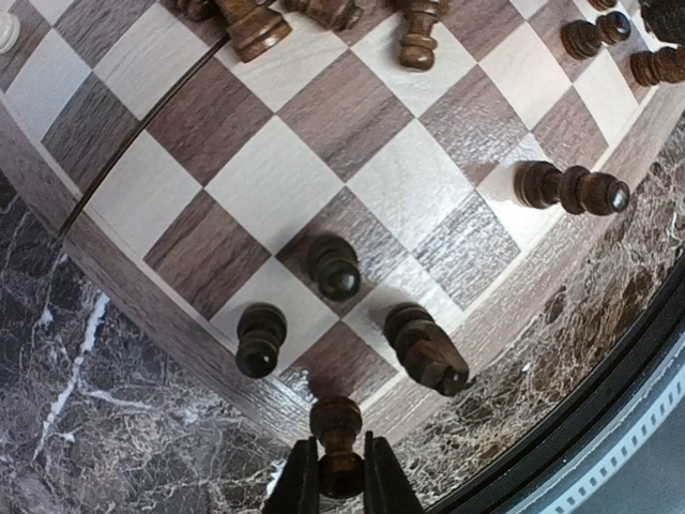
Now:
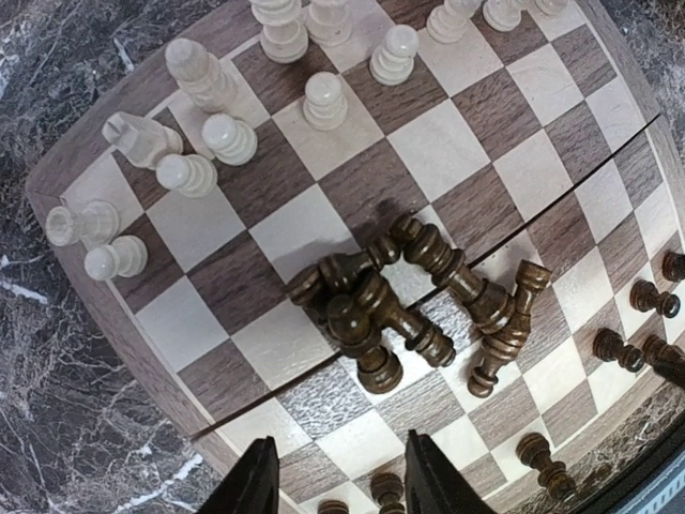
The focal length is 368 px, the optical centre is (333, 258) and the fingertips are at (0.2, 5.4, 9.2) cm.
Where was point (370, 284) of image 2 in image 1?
out of view
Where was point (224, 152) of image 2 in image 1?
out of view
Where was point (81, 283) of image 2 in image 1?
out of view
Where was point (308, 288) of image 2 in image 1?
out of view
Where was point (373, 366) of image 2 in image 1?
[241, 10]
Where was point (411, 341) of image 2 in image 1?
out of view
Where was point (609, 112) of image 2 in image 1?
out of view
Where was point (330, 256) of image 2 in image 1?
out of view
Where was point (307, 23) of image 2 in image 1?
out of view
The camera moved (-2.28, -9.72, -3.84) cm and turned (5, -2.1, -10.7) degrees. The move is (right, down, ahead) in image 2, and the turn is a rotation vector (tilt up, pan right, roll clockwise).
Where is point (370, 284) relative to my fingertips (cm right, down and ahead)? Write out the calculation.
In image 1: out of view, so can't triangulate
Depth by eye ≈ 12.0 cm
Right of the camera = (x - centre x) * depth / focal length = (370 - 333) * 12.0 / 368 = 1.2 cm
Down from the camera = (y - centre y) * depth / focal length = (284 - 258) * 12.0 / 368 = 0.8 cm
Offset = (right, down, depth) - fingertips = (1.2, 0.8, 12.0) - (0.2, 5.4, 9.2) = (1.0, -4.6, 2.8) cm
Is that point where the fingertips would close? no
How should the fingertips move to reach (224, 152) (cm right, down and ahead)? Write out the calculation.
In image 1: out of view, so can't triangulate
Depth by eye ≈ 11.2 cm
Right of the camera ≈ -3.5 cm
Down from the camera ≈ -3.4 cm
Offset = (right, down, depth) - fingertips = (-3.5, -3.4, 11.2) - (0.2, 5.4, 9.2) = (-3.7, -8.8, 2.0) cm
Is that point where the fingertips would close? no
